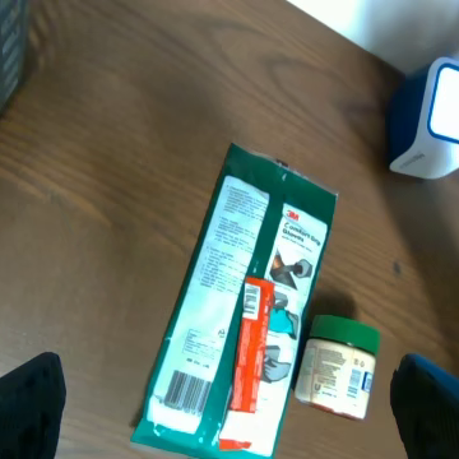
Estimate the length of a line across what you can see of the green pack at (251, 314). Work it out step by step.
Physical size ≈ 12.8 cm
Endpoints: (180, 292), (299, 330)
Apparent size = √((299 - 180)² + (330 - 292)²) = 125 px
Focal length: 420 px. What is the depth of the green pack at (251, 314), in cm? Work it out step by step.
Distance = focal length · physical size / apparent size = 420 · 12.8 / 125 = 43.0 cm
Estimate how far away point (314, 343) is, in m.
0.397
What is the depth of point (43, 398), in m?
0.088
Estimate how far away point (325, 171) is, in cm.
48.6
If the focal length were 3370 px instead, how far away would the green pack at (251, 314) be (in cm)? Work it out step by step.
Distance = focal length · physical size / apparent size = 3370 · 12.8 / 125 = 345.1 cm
